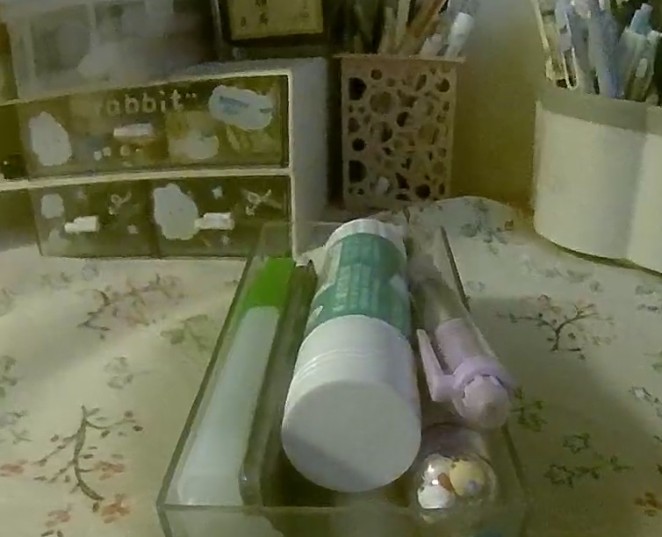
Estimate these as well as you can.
Q: Estimate the camera's range to the spot at pixel (x=486, y=520).
A: 11.0 cm
Q: How much is the distance from the pink perforated pen cup at (x=396, y=128) to the white lobed pen holder at (x=633, y=198)?
A: 14.6 cm
Q: Estimate how far from the lens the white lobed pen holder at (x=633, y=198) is.
A: 31.2 cm
Q: Could you estimate how far the small drawer cabinet at (x=115, y=163) is from the camera?
A: 31.7 cm
